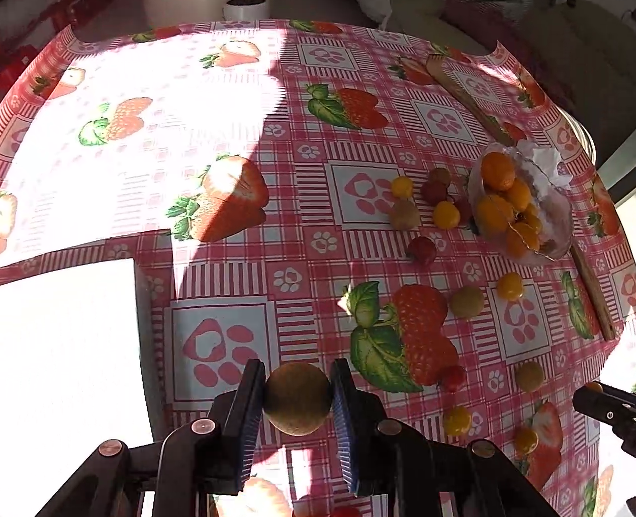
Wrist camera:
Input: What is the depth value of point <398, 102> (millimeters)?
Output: approximately 335 mm
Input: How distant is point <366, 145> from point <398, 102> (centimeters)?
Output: approximately 10.5 cm
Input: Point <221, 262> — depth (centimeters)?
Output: approximately 20.8 cm
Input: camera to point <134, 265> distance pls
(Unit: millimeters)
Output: approximately 163 mm
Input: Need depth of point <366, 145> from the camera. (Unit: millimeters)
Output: approximately 287 mm
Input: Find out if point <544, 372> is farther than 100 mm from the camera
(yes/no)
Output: yes
